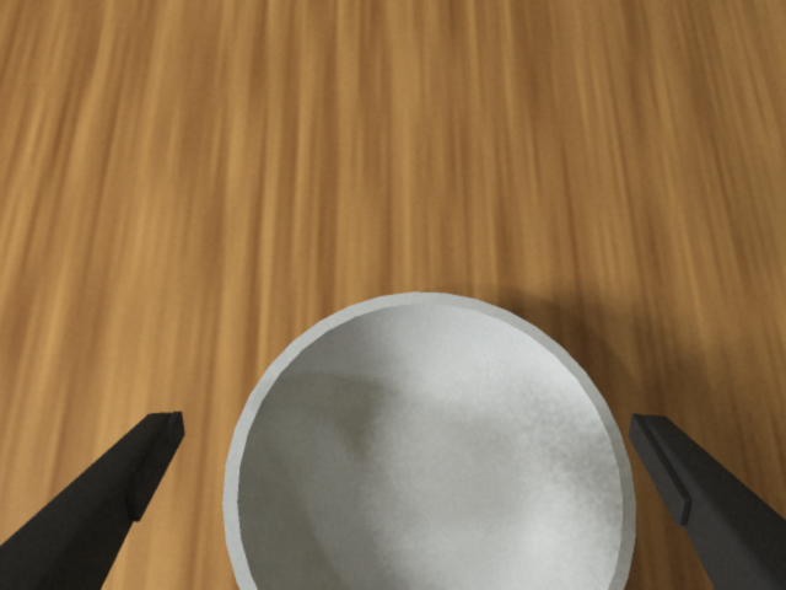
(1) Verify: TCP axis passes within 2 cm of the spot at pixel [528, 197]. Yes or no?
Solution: No.
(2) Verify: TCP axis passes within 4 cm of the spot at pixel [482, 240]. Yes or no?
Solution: Yes.
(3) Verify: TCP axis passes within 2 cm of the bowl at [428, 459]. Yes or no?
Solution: No.
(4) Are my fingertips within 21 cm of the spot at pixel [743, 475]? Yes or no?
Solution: Yes.
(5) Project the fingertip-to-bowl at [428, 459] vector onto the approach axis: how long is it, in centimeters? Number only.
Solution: 3.1
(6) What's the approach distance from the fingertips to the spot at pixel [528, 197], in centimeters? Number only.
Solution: 9.1
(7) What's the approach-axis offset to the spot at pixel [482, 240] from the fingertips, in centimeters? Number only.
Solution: 7.9
